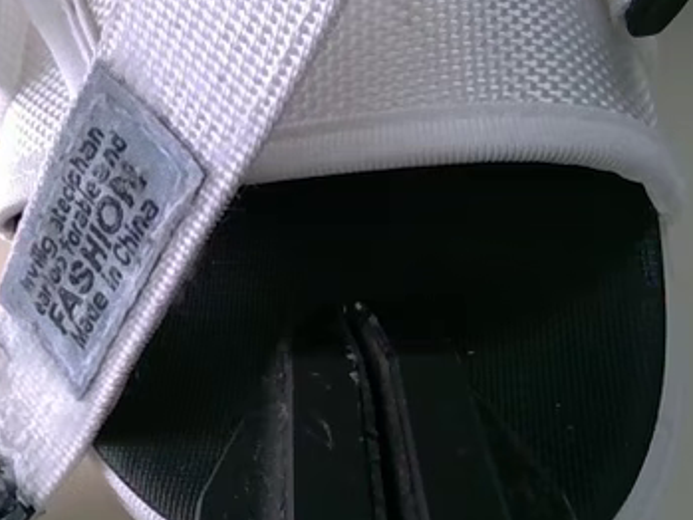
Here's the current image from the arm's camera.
what is distance of the loose white strap located at x=106, y=225 to the camera
In centimeters, please. No need to be exact. Leave out the unit. 8
Depth reading at the spot at pixel x=271, y=106? In centimeters, please. No need to be exact. Leave out the unit. 7
Compare the depth of the spot at pixel x=316, y=330 and the spot at pixel x=58, y=505; which is closer to the camera? spot at pixel x=316, y=330
What depth would a depth sensor at the camera report for the spot at pixel x=656, y=20? In centimeters, please. No need to be exact. Leave out the unit. 10
Depth reading at the spot at pixel x=549, y=120? In centimeters, please. No need to be exact. Leave out the unit. 9
Give me the direct distance from the loose white strap located at x=106, y=225 to the spot at pixel x=656, y=20. In centimeters, please. No need to be exact. Leave out the unit. 7
From the camera's point of view, is the spot at pixel x=497, y=4 more than 4.7 centimeters away? Reply YES or NO. YES
